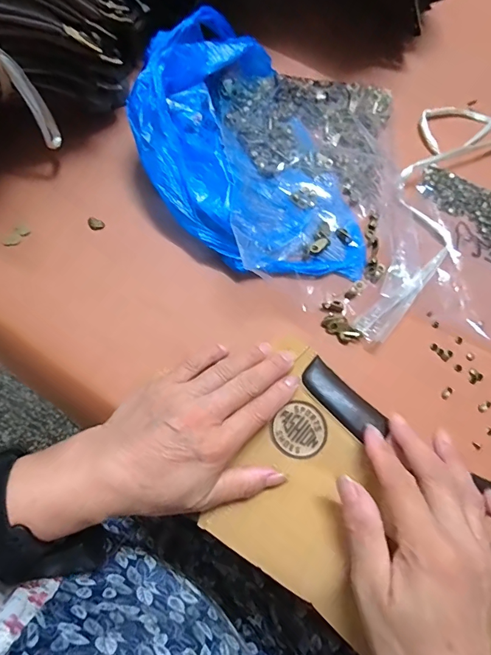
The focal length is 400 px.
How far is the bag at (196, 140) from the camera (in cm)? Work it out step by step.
Edge pixels: (203, 6), (350, 279)
Physical span ≈ 25.4 cm
Apparent span = √((350 - 203)² + (279 - 6)²) = 310 px
Distance = focal length · physical span / apparent span = 400 · 25.4 / 310 = 32.8 cm
